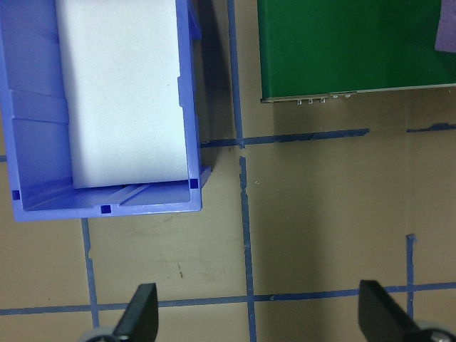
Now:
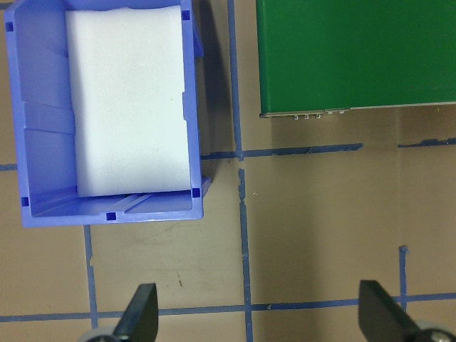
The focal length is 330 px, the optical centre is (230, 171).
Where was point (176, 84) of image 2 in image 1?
[172, 69]
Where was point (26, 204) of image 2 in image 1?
[17, 198]
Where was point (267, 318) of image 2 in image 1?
[270, 309]
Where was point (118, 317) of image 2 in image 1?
[118, 311]
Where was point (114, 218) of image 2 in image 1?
[109, 211]
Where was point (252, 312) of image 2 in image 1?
[255, 303]
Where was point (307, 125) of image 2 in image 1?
[311, 110]
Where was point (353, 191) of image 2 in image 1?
[359, 178]
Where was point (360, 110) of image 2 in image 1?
[366, 94]
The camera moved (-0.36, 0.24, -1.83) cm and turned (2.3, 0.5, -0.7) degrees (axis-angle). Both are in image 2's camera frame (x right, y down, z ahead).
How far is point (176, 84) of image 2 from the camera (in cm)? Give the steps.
Same point in image 1: (172, 69)
Lens distortion: small
Corrected for the turn = (172, 69) rotated by (-2.3, -0.5, 0.7) degrees = (171, 82)
Disparity in x = 171 - 176 = -5 px, too small to triangulate
Depth by eye: about 45.2 cm
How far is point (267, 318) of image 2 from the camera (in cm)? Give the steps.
Same point in image 1: (270, 309)
Lens distortion: small
Corrected for the turn = (270, 309) rotated by (-2.3, -0.5, 0.7) degrees = (266, 325)
Disparity in y = 325 - 318 = 7 px, too small to triangulate
Depth by eye: about 50.8 cm
